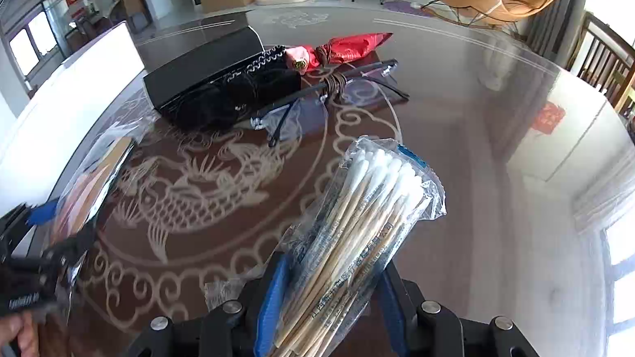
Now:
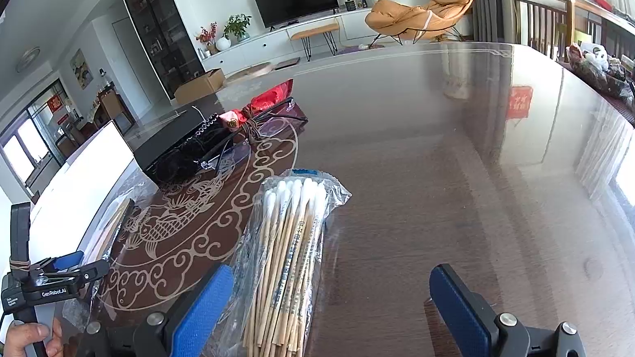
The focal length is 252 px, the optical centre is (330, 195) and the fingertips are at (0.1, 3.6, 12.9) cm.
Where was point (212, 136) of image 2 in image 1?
[274, 80]
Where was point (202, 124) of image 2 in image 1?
[259, 56]
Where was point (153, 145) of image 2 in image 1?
[179, 71]
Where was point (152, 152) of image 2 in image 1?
[179, 80]
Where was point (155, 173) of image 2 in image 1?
[175, 112]
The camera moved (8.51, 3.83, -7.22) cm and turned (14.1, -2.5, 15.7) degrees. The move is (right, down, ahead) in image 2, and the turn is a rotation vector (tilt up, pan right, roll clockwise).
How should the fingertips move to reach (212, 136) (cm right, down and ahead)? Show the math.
Match in image 1: (274, 80)
Lens distortion: too large to triangulate
Depth by eye ≈ 26.8 cm
Right of the camera ≈ -13.9 cm
Down from the camera ≈ -6.9 cm
Offset = (right, down, depth) - fingertips = (-13.9, -6.9, 26.8) - (0.1, 3.6, 12.9) = (-14.0, -10.5, 13.9) cm
If I closed now, would that point be between the fingertips? no
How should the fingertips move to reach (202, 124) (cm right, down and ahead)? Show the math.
Match in image 1: (259, 56)
Lens distortion: too large to triangulate
Depth by eye ≈ 27.7 cm
Right of the camera ≈ -16.0 cm
Down from the camera ≈ -8.9 cm
Offset = (right, down, depth) - fingertips = (-16.0, -8.9, 27.7) - (0.1, 3.6, 12.9) = (-16.1, -12.5, 14.8) cm
If I closed now, would that point be between the fingertips? no
